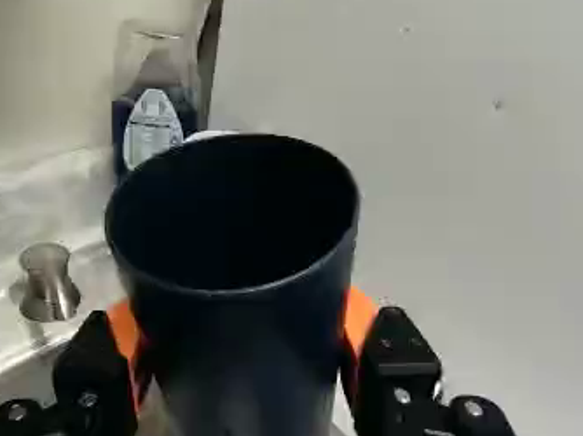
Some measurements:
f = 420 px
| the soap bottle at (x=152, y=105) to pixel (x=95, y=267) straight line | 18.9 centimeters |
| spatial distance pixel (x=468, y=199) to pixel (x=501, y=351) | 12.7 centimeters |
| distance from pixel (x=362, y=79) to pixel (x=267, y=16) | 11.7 centimeters |
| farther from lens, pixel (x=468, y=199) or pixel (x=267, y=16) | pixel (x=267, y=16) |
